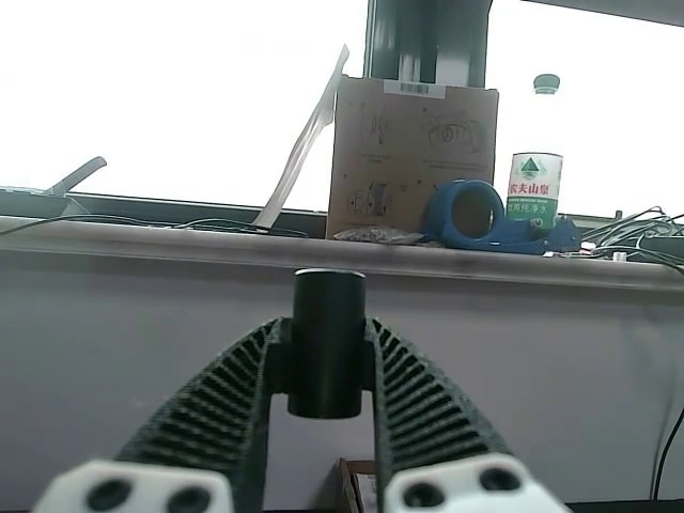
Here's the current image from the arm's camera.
> what depth is the surface at <181, 298> at
[1] 24.6 centimeters [2] 48.4 centimeters
[2] 48.4 centimeters
> From where this photo was taken, how far away is the surface at <523, 379>?
[1] 10.7 centimeters [2] 51.8 centimeters [3] 23.6 centimeters
[2] 51.8 centimeters
> Depth to the surface at <445, 397>, please.
[1] 21.3 centimeters [2] 9.9 centimeters
[2] 9.9 centimeters
